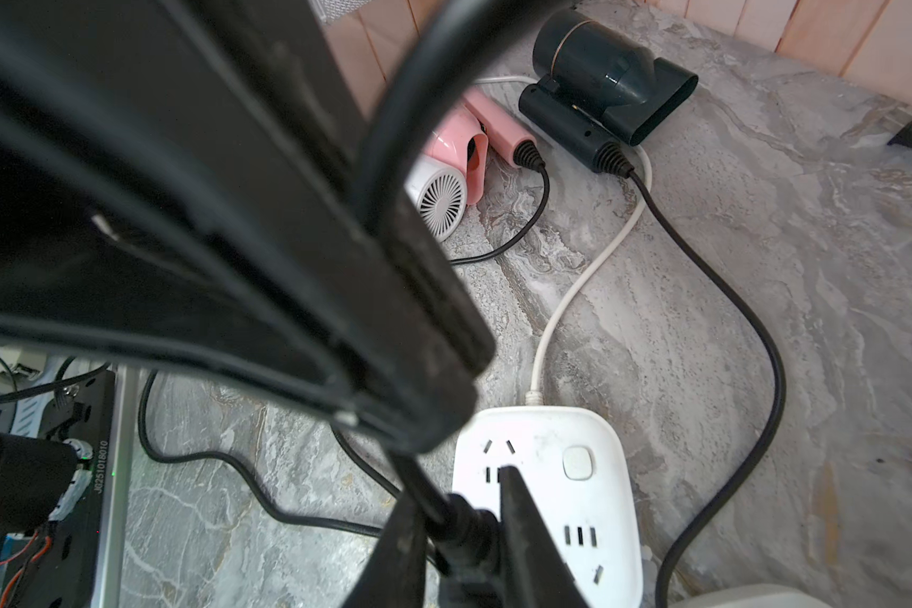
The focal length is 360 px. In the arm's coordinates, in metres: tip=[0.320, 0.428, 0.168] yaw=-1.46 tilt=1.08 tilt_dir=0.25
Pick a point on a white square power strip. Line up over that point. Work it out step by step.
White square power strip: pixel (564, 449)
Spot straight below the gripper: (469, 487)
Offset right in the picture ≈ 0.025 m
Offset up in the picture ≈ 0.030 m
Picture right, in the arm's axes = (cos(yaw), sin(yaw)) = (cos(-1.46), sin(-1.46)) = (0.111, -0.994)
Picture up, in the arm's axes = (-sin(yaw), cos(yaw)) = (0.994, 0.111)
Move = offset right · picture right + offset up · picture up = 0.025 · (0.111, -0.994) + 0.030 · (0.994, 0.111) = (0.033, -0.022) m
Goal = tip + move = (0.320, 0.428) + (0.033, -0.022) = (0.353, 0.406) m
Length of the move = √(0.033² + (-0.022)²) = 0.040 m
Lined up before the move (within 0.02 m)? 0.040 ≥ 0.02, so no
